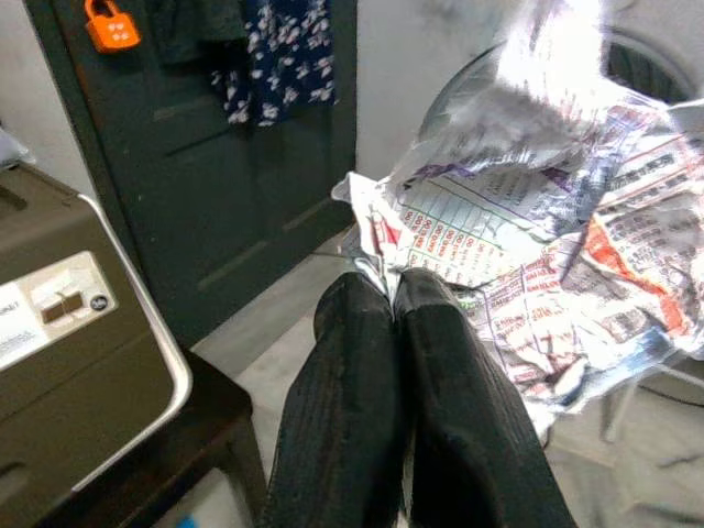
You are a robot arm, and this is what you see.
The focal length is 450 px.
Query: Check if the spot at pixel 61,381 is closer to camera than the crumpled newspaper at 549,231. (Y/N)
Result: N.
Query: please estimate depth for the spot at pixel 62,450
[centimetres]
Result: I'd say 33.4 cm.
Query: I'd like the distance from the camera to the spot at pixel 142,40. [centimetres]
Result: The depth is 77.2 cm.
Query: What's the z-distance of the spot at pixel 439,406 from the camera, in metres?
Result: 0.060 m or so.
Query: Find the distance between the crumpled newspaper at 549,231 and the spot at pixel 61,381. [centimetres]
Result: It's about 34.7 cm.
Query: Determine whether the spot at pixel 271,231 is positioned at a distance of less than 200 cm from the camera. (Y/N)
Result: Y.
